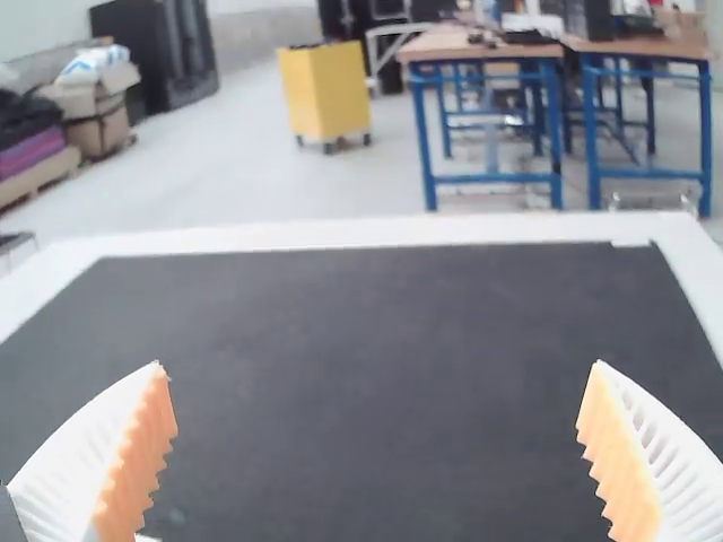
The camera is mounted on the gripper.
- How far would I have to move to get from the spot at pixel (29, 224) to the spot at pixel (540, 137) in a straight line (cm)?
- Around 414.9 cm.
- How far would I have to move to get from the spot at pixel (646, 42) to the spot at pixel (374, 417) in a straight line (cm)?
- Around 308.9 cm.
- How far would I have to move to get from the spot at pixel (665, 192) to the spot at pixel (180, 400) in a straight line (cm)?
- Around 328.8 cm.
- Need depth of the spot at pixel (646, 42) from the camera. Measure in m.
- Around 2.854 m.
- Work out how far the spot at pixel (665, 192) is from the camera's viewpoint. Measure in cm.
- Around 322.3 cm.
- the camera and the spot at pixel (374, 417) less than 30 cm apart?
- No.
